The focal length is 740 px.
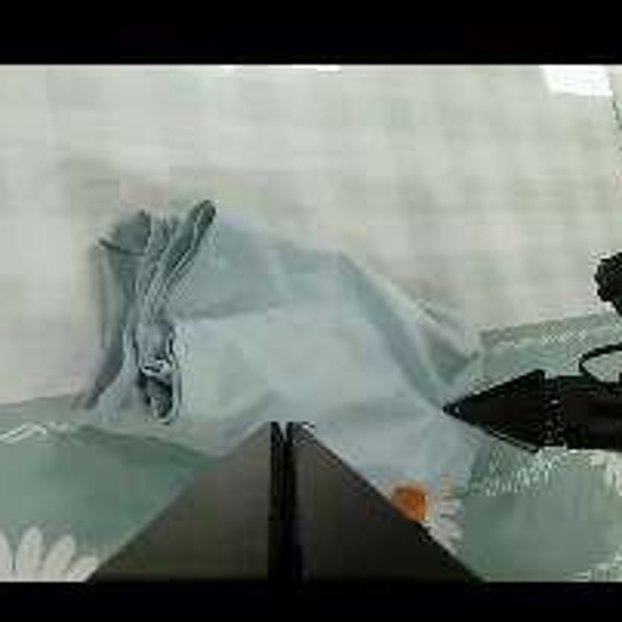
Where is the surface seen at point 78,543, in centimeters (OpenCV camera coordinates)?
(-13.9, 13.9, 43.4)

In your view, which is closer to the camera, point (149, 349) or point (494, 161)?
point (149, 349)

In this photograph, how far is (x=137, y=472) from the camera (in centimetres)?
46.6

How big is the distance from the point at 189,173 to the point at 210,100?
70 millimetres

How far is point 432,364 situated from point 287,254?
15.5 centimetres

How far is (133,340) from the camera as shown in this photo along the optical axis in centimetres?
49.0

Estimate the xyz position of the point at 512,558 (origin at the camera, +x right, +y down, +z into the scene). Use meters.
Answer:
(0.177, 0.218, 0.646)

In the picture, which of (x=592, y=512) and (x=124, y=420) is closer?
(x=124, y=420)

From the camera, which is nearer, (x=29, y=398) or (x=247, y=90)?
(x=29, y=398)

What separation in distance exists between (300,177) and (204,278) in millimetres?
136

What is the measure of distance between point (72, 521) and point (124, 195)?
0.726 ft

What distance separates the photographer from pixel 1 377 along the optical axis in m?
0.433

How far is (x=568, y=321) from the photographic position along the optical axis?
2.573 ft

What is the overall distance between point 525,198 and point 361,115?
0.222 meters

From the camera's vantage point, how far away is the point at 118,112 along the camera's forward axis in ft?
1.731

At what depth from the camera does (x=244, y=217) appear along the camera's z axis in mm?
571

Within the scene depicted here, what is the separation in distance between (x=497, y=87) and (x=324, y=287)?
360 mm

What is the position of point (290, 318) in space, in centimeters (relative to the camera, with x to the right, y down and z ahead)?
(-1.5, 0.6, 56.7)

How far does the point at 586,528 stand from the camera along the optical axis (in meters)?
0.715

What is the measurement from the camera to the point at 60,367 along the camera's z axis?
0.455 metres

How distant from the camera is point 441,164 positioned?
725 millimetres
